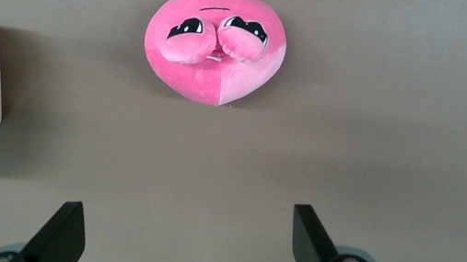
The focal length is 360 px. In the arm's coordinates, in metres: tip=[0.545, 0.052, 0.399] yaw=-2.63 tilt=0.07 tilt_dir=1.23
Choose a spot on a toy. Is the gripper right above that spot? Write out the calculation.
Toy: pixel (215, 40)
Going straight down, the gripper lands at: (216, 96)
Gap right in the picture: about 0.002 m
Gap up in the picture: about 0.070 m
Picture right, in the arm's axes = (cos(yaw), sin(yaw)) = (cos(-2.63), sin(-2.63)) = (-0.872, -0.490)
Picture up, in the arm's axes = (-sin(yaw), cos(yaw)) = (0.490, -0.872)
Move = gap right * picture right + gap up * picture up = 0.002 * (-0.872, -0.490) + 0.070 * (0.490, -0.872) = (0.033, -0.062) m
New position = tip + move = (0.545, 0.052) + (0.033, -0.062) = (0.578, -0.010) m
Distance to move = sqrt(0.033^2 + (-0.062)^2) = 0.070 m
Lined up (within 0.02 m)? 0.070 >= 0.02, so no
